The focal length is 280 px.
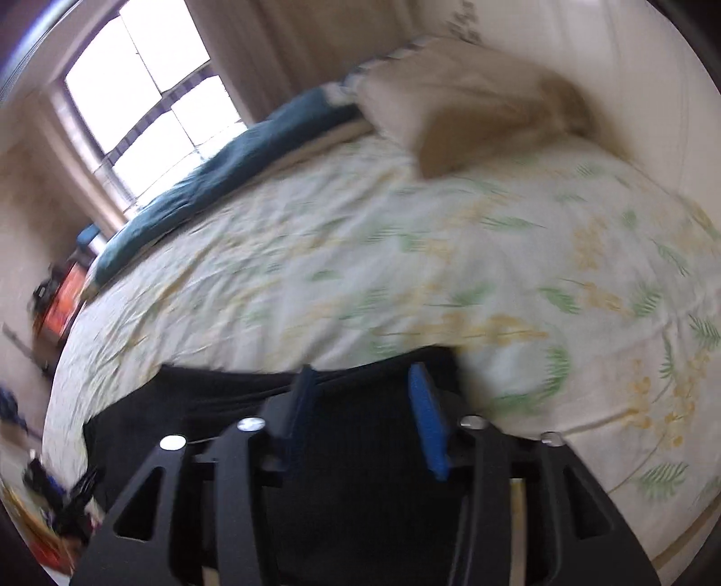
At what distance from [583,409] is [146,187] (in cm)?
228.9

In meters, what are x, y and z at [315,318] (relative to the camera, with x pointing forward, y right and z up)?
(0.260, -0.046, -0.018)

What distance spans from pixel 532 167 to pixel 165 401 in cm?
54.1

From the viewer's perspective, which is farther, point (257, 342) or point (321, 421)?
point (257, 342)

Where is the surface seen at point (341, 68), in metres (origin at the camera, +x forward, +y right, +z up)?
(1.030, -0.112, 1.159)

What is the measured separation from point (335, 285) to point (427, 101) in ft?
1.071

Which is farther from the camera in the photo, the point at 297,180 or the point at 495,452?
the point at 297,180

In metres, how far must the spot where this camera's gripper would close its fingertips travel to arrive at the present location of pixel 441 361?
0.050

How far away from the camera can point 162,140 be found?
118.0 centimetres

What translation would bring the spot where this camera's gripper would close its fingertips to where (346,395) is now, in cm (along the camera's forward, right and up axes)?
(3.2, -1.2, -2.2)

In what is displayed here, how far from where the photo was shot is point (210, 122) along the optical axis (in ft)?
3.908

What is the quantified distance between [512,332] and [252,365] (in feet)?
0.752

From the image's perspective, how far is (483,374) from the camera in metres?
0.169

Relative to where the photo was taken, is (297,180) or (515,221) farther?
(297,180)

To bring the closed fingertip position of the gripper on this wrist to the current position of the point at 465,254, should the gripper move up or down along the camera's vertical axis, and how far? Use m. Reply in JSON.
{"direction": "up", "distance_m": 0.076}

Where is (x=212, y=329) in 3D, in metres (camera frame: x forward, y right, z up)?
(0.306, -0.189, -0.038)

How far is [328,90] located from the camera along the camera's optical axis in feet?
2.064

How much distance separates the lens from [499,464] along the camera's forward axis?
2.19 inches

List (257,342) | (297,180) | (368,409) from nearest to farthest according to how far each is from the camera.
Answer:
(368,409), (257,342), (297,180)

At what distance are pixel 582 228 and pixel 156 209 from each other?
1.031m

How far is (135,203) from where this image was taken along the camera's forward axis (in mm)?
1447

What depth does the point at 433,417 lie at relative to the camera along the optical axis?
0.081 meters

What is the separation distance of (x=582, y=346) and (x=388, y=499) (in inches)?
6.22

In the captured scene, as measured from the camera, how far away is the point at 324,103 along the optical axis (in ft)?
1.926

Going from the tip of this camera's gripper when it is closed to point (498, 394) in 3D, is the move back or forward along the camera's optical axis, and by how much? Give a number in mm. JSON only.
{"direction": "forward", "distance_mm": 27}

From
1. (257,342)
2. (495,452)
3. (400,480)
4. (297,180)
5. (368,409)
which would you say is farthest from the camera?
(297,180)

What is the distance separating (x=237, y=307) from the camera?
1.046ft
